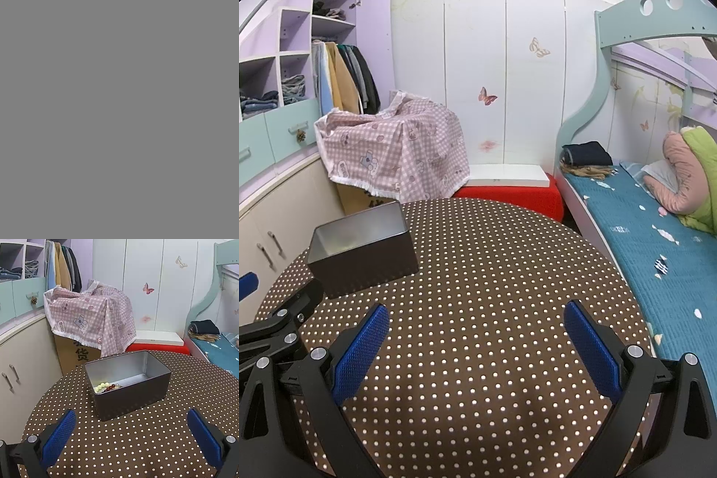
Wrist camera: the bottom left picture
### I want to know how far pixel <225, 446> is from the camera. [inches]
2.0 inches

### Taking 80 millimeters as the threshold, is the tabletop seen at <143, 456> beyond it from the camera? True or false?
true

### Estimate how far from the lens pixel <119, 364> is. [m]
0.297 meters

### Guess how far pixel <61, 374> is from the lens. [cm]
111.0 centimeters

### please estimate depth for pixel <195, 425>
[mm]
84 millimeters

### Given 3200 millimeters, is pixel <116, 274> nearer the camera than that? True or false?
true

